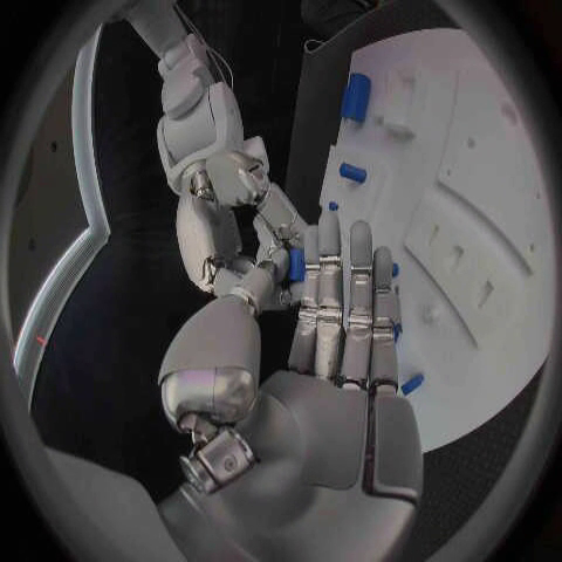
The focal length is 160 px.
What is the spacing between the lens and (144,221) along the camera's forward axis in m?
1.119

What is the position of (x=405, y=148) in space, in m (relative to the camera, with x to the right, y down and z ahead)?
(0.133, -0.117, 0.119)

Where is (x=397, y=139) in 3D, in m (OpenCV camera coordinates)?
(0.131, -0.130, 0.126)

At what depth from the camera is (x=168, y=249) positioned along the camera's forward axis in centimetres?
105.6

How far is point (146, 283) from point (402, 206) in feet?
4.060

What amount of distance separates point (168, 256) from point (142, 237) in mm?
479

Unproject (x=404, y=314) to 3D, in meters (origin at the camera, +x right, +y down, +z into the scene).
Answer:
(0.133, 0.029, 0.144)

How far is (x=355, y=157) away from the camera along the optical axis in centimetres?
19.3

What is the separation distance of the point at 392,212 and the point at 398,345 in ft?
0.406

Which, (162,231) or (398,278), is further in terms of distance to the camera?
(162,231)

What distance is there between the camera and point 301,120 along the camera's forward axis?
0.426m

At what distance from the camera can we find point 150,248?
1029 mm

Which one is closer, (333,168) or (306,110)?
(333,168)

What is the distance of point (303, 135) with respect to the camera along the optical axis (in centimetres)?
41.8

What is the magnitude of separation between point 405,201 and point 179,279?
3.664ft

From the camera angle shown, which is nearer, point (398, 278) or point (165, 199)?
point (398, 278)

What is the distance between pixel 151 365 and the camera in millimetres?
524

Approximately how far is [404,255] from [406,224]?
0.027m

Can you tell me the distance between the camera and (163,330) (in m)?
0.654

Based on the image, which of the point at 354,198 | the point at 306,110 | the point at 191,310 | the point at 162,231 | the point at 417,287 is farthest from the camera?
the point at 162,231

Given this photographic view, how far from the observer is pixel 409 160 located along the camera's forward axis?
11.8 cm

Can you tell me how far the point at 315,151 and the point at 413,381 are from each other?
42.7 centimetres

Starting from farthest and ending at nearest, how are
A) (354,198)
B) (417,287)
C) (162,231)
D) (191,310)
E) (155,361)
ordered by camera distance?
(162,231), (191,310), (155,361), (354,198), (417,287)
